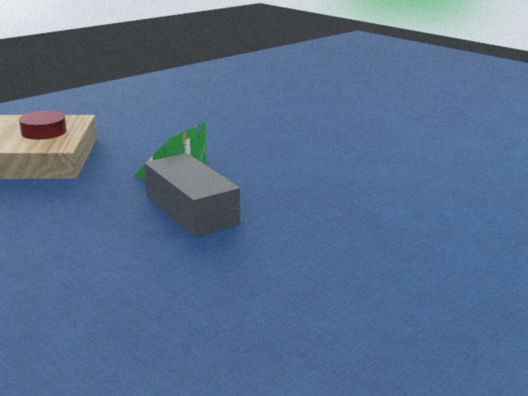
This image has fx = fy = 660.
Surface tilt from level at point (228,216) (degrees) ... 90°
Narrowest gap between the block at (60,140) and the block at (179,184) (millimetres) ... 89 mm
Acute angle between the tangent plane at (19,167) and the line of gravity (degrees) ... 0°
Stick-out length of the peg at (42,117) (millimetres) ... 17 mm
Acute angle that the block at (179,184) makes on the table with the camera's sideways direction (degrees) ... 56°
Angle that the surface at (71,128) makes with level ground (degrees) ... 1°
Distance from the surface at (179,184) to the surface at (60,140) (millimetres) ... 189 mm
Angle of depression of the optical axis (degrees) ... 25°
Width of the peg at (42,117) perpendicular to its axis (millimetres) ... 48 mm
